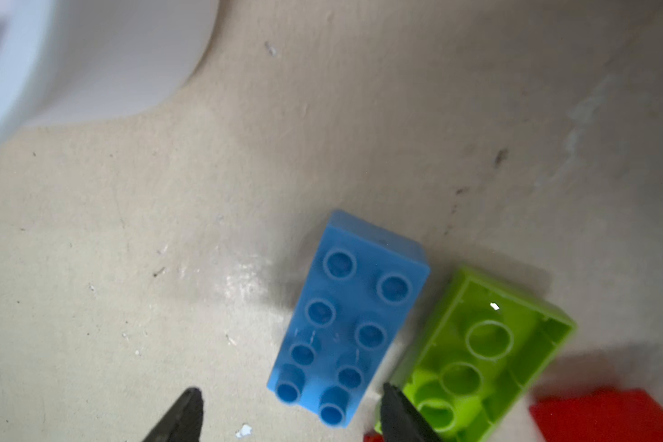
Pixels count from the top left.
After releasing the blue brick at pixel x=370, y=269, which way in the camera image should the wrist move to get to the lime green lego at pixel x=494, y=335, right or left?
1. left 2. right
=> 2. right
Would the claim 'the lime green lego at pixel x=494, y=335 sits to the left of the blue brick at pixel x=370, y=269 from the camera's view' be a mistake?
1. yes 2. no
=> 1. yes
